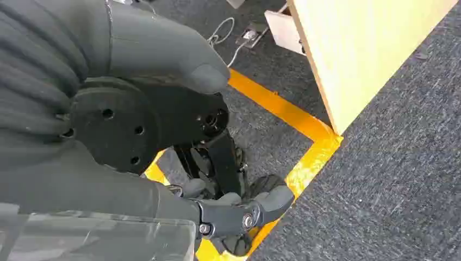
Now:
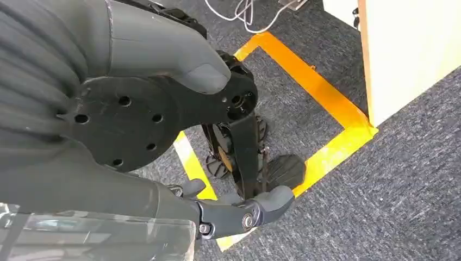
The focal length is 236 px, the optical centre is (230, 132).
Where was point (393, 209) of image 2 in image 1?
[373, 207]
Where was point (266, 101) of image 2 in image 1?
[238, 129]
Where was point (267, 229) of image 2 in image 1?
[261, 255]
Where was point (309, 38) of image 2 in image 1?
[267, 69]
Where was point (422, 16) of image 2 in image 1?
[349, 32]
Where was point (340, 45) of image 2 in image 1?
[295, 71]
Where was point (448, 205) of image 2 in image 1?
[417, 193]
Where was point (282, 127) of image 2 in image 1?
[257, 151]
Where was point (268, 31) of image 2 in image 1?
[231, 67]
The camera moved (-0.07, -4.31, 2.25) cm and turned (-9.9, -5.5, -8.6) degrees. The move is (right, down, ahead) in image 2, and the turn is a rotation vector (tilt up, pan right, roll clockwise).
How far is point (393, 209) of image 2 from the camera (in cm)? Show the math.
Match in image 1: (373, 207)
Lens distortion: small
Without the rotation = (373, 207) rotated by (9.9, 5.5, 8.6) degrees = (388, 190)
Shift in y = 190 - 209 = -19 px
Pixels from centre = 190 - 132 = 58 px
Depth = (focal length * move down - pixels from centre * move ahead) / shift = (236 * (-4.31) - 58 * 2.25) / (-19) = (-1017.16 - 130.5) / (-19) = -1147.66 / (-19) = 60.4 cm
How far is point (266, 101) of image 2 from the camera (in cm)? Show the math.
Match in image 1: (238, 129)
Lens distortion: small
Without the rotation = (238, 129) rotated by (9.9, 5.5, 8.6) degrees = (265, 91)
Shift in y = 91 - 101 = -10 px
Pixels from centre = 91 - 132 = -41 px
Depth = (focal length * move down - pixels from centre * move ahead) / shift = (236 * (-4.31) - (-41) * 2.25) / (-10) = (-1017.16 - (-92.25)) / (-10) = -924.91 / (-10) = 92.5 cm
